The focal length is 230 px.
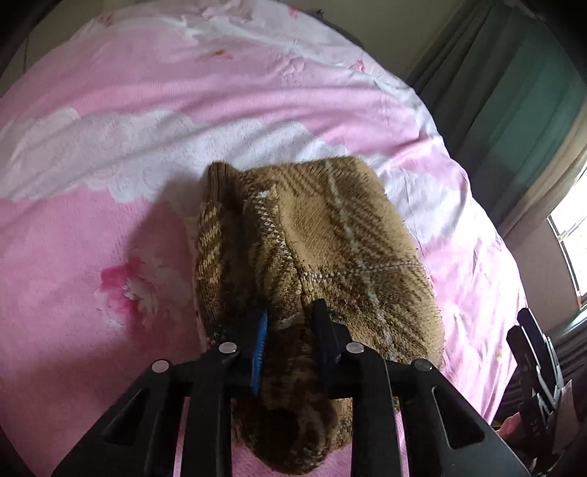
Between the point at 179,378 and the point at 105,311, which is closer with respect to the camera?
the point at 179,378

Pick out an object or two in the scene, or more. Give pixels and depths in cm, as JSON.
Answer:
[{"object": "brown plaid knit garment", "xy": [330, 250], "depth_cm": 13.7}]

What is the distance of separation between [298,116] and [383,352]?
0.866 ft

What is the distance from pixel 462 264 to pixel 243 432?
0.430 m

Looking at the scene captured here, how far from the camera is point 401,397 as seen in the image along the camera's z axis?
0.206 feet

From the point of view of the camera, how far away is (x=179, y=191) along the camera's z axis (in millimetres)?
167

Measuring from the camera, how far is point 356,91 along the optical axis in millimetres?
362

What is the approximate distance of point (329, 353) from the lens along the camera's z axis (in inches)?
3.00

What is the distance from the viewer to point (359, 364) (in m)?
0.068

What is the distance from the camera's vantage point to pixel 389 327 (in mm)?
119

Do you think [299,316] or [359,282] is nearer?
[299,316]

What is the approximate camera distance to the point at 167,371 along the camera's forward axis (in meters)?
0.063

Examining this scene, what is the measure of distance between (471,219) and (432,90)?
1922 mm

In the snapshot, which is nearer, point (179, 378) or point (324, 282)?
point (179, 378)

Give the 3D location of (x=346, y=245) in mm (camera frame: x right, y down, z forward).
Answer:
(36, -2, 143)

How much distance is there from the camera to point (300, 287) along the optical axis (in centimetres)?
11.4

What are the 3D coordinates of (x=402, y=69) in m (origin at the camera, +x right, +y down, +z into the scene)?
(1.150, -1.827, 1.541)

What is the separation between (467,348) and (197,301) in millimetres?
379
